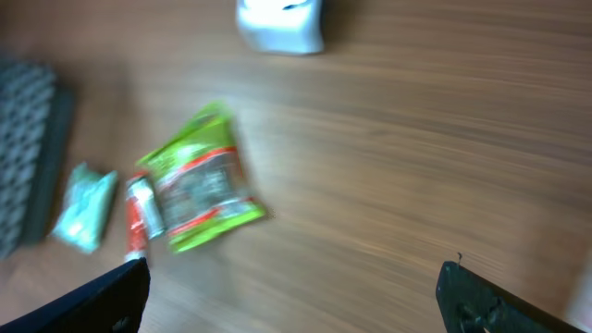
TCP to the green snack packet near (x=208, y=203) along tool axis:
25.7 centimetres.
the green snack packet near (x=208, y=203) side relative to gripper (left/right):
Left.
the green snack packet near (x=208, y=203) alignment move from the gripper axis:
Left by 11.0 centimetres and down by 13.3 centimetres.
